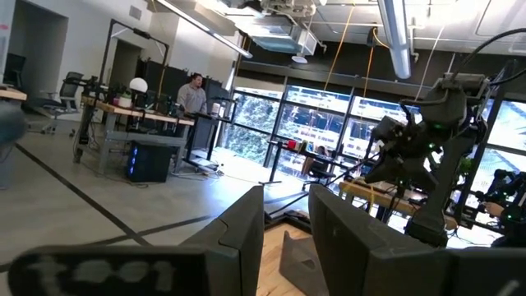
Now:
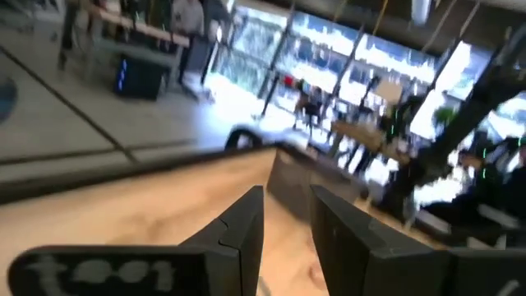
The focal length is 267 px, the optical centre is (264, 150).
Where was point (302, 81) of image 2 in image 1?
[304, 143]
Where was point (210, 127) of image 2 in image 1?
[220, 202]
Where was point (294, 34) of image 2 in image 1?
[291, 102]
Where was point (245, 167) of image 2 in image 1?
hidden
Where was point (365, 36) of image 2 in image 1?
[357, 97]
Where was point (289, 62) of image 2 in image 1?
[290, 127]
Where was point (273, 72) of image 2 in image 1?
[275, 139]
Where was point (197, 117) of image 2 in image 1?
[206, 192]
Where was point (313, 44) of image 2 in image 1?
[310, 109]
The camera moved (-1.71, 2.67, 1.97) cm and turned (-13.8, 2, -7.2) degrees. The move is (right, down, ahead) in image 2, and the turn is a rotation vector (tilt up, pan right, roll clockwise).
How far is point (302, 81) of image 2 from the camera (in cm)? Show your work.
In image 1: (304, 143)
Lens distortion: small
Corrected for the turn = (304, 143) rotated by (13.8, -2, 7.2) degrees = (300, 82)
Parallax in x = 300 − 302 = -2 px, too small to triangulate
Depth by eye ≈ 423.0 cm
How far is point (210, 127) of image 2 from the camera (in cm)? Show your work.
In image 1: (220, 202)
Lens distortion: small
Corrected for the turn = (220, 202) rotated by (13.8, -2, 7.2) degrees = (209, 131)
Parallax in y = 131 − 127 = 4 px, too small to triangulate
Depth by eye ≈ 337.7 cm
